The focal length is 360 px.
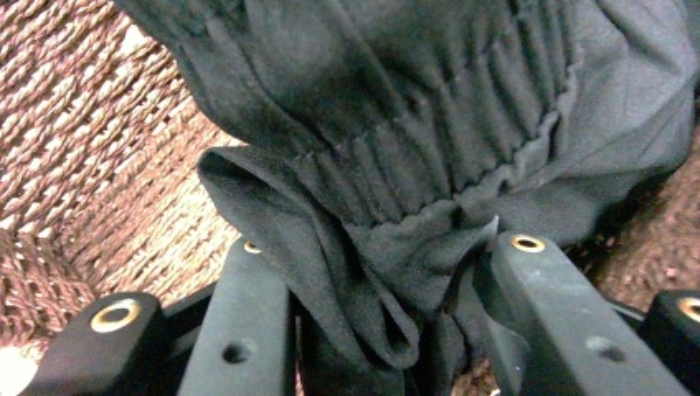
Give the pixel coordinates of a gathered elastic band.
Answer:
[428, 124]

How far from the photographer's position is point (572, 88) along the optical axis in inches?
2.69

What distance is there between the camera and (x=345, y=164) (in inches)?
2.65

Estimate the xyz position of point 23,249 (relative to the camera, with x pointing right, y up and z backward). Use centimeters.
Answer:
(-17.5, -2.8, -19.1)

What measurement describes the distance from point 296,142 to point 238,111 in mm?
12

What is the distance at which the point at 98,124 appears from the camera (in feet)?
0.652

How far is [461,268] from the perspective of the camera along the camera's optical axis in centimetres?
8.1

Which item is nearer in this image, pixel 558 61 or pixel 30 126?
pixel 558 61

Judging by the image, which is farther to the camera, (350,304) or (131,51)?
(131,51)

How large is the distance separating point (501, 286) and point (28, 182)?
23.5 centimetres

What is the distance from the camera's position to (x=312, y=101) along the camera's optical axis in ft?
0.198

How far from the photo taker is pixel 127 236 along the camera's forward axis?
0.219m

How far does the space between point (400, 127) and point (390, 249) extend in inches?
0.98

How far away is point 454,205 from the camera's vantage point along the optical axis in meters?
0.070

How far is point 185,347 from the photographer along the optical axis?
0.062m

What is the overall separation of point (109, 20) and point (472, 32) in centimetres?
19.0

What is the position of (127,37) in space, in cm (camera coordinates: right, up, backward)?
(-11.5, 8.4, -18.5)

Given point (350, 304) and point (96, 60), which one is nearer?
point (350, 304)
